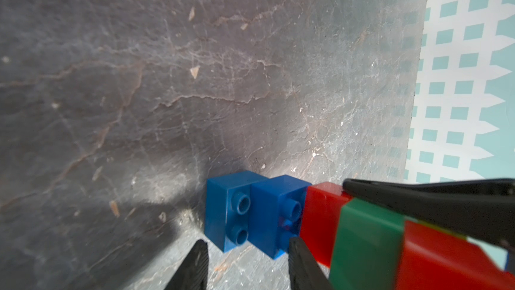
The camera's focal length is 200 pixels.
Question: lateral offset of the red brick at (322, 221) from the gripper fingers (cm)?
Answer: Should be 3.7 cm to the right.

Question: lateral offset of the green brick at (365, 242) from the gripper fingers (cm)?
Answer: Should be 4.5 cm to the right.

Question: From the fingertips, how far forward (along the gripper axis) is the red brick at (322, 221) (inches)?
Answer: Around 0.2 in forward.

